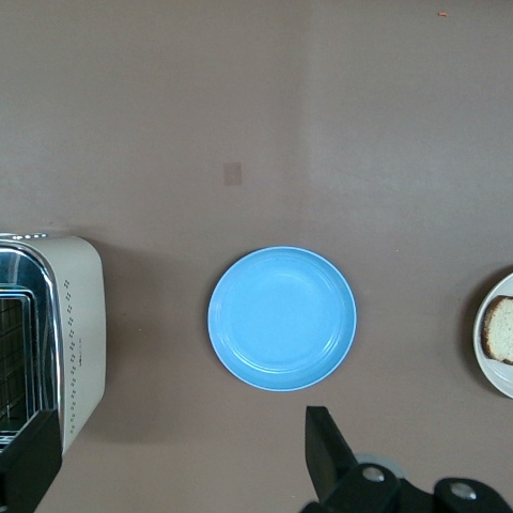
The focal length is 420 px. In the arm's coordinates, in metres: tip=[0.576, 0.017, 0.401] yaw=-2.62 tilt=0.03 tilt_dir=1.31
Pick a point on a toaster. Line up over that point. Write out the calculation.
Toaster: pixel (6, 348)
Where the gripper would land: (211, 273)
Gap right in the image ≈ -0.207 m
Gap up in the image ≈ -0.053 m
Image right, in the arm's axes = (cos(yaw), sin(yaw)) = (cos(-2.62), sin(-2.62)) = (-0.867, -0.498)
Image up, in the arm's axes = (-sin(yaw), cos(yaw)) = (0.498, -0.867)
Move = gap right × image right + gap up × image up = -0.207 × (-0.867, -0.498) + (-0.053) × (0.498, -0.867) = (0.153, 0.149) m
Target = tip + move = (0.576, 0.017) + (0.153, 0.149) = (0.729, 0.166) m
Length of the move = √(0.153² + 0.149²) = 0.214 m
Lined up already (within 0.02 m)? 0.214 ≥ 0.02, so no
